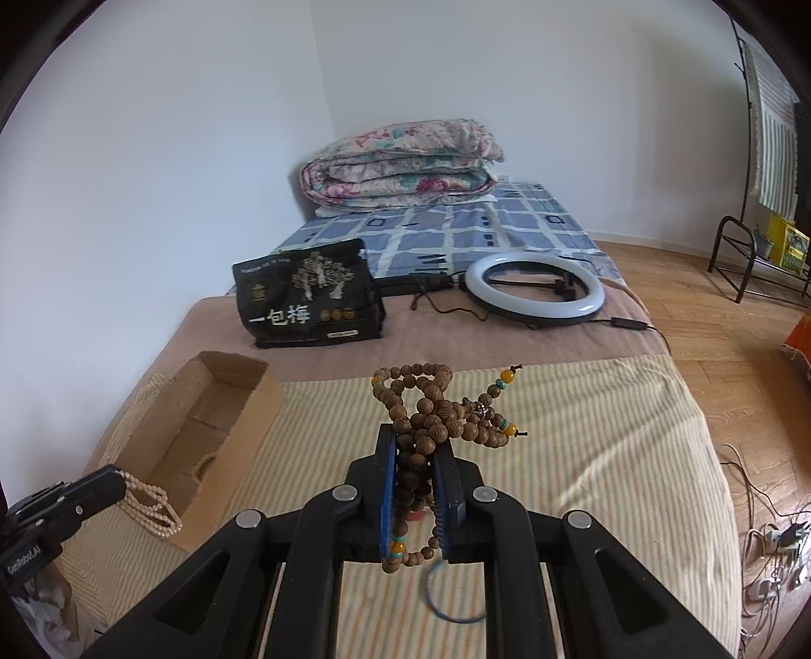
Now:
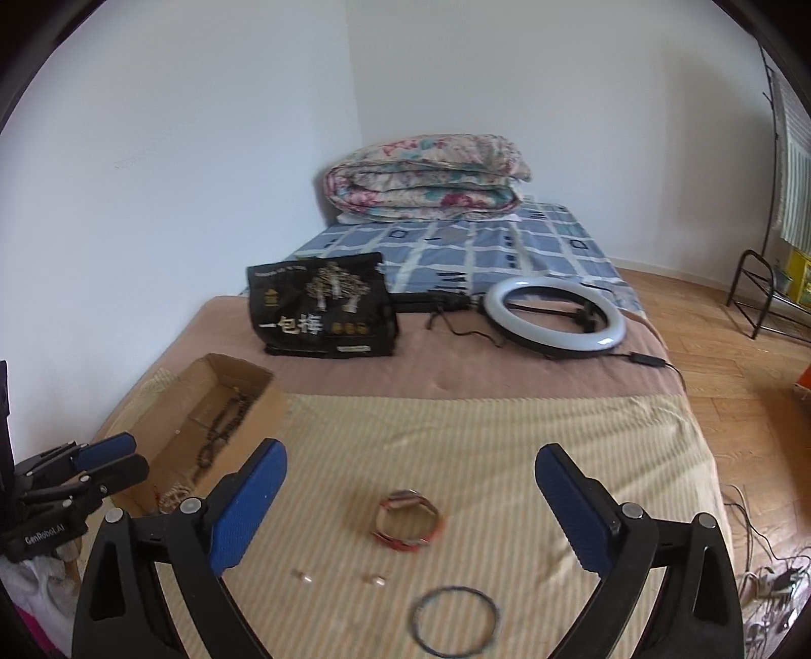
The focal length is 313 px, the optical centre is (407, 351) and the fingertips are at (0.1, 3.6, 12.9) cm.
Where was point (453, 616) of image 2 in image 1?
[463, 580]
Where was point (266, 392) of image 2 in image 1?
[261, 383]
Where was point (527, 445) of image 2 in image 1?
[517, 410]
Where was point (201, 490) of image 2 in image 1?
[207, 485]
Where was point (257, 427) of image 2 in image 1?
[256, 417]
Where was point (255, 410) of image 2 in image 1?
[253, 401]
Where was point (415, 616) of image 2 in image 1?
[427, 583]
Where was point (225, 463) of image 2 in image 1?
[228, 455]
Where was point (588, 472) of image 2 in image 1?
[579, 431]
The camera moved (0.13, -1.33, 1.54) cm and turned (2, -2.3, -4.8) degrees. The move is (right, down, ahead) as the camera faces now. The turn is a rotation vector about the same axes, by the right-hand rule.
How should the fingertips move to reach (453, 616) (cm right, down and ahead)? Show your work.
Same point in image 1: (463, 580)
Lens distortion: too large to triangulate
Depth ≈ 18.7 cm
Right of the camera ≈ 3.8 cm
Down from the camera ≈ 21.9 cm
Offset = (right, down, depth) - fingertips = (3.8, 21.9, 18.7) - (0.1, 3.6, 12.9) = (3.7, 18.3, 5.8) cm
Between the fingers? no
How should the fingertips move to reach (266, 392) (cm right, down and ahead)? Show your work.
Same point in image 1: (261, 383)
Lens distortion: too large to triangulate
Depth ≈ 33.1 cm
Right of the camera ≈ -16.2 cm
Down from the camera ≈ 4.7 cm
Offset = (right, down, depth) - fingertips = (-16.2, 4.7, 33.1) - (0.1, 3.6, 12.9) = (-16.3, 1.1, 20.2) cm
Between the fingers? no
